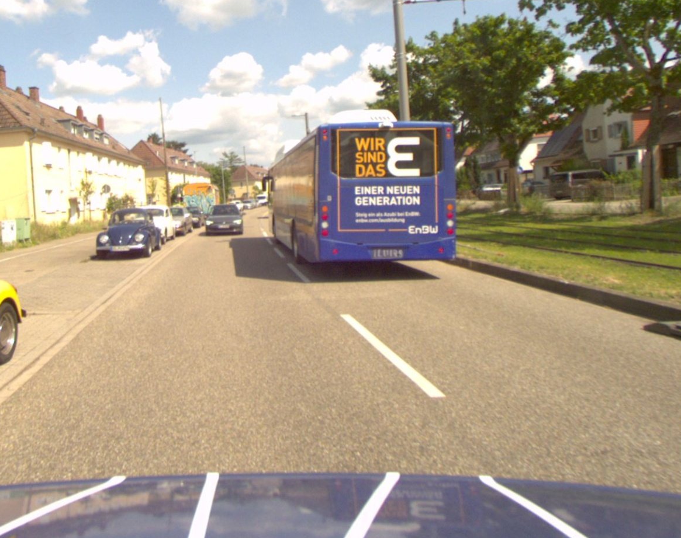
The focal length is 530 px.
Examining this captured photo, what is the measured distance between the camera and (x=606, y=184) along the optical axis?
37.3 metres

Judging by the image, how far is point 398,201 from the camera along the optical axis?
29.8 ft

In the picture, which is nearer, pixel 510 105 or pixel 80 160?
pixel 510 105

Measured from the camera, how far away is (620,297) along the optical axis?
8.50 metres

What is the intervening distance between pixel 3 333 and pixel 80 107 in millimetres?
47236

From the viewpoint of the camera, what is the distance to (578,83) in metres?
25.6

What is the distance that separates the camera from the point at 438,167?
33.3 ft

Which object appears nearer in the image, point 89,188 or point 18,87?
point 89,188

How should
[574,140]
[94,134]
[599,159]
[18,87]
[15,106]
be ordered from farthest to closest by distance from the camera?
[574,140] → [599,159] → [94,134] → [18,87] → [15,106]

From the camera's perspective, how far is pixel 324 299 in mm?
9306

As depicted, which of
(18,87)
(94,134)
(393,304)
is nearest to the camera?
(393,304)

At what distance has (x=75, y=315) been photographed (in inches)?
304

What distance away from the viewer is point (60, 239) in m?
23.3

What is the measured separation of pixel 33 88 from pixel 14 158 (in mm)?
11608

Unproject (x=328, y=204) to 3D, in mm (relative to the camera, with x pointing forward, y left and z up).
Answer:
(8901, 274, 1073)

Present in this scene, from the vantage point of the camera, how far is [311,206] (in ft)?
33.6

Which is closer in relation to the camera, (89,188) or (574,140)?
(89,188)

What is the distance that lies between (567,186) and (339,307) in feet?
126

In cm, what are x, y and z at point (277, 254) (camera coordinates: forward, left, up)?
(1640, 205, 44)

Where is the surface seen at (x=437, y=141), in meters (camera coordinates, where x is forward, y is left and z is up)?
(9.24, -1.50, 2.12)

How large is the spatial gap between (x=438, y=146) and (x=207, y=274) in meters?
6.11

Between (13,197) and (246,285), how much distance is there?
23.4m

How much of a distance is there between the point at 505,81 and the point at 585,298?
72.2 ft
